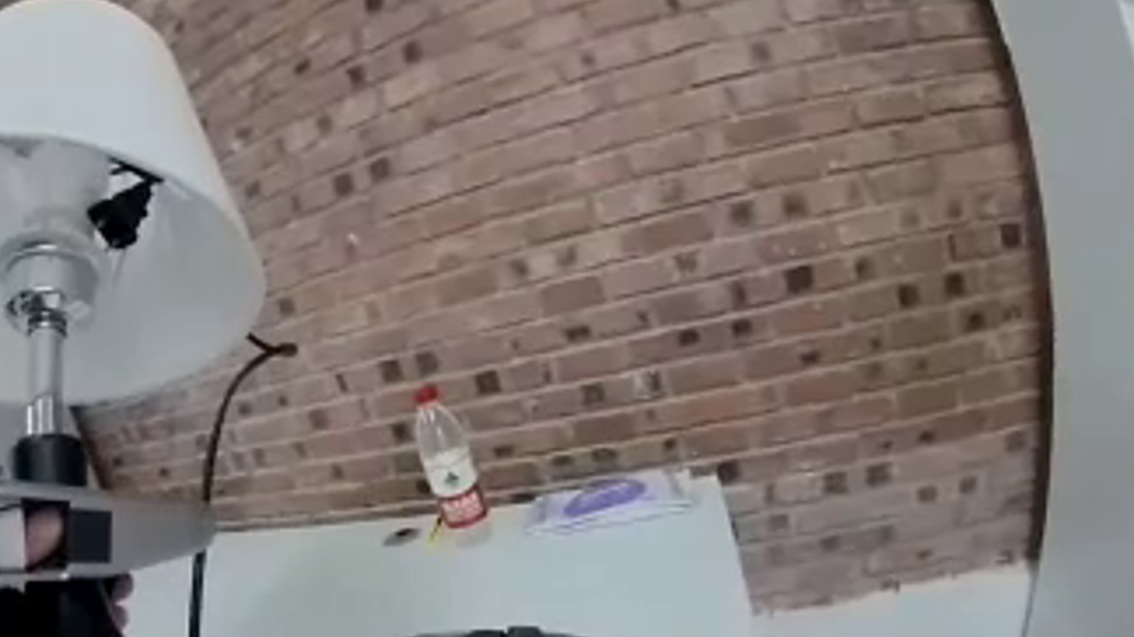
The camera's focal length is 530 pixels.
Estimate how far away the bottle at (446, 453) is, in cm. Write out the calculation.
Actual size ≈ 21.4 cm
Edges: (424, 387), (475, 539)
Size in pixels = √((475 − 424)² + (539 − 387)²) = 160 px
Depth = focal length × actual size / size in pixels = 530 × 21.4 / 160 = 70.9 cm
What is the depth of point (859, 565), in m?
0.829
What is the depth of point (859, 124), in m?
0.671
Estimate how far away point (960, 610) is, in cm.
77.6
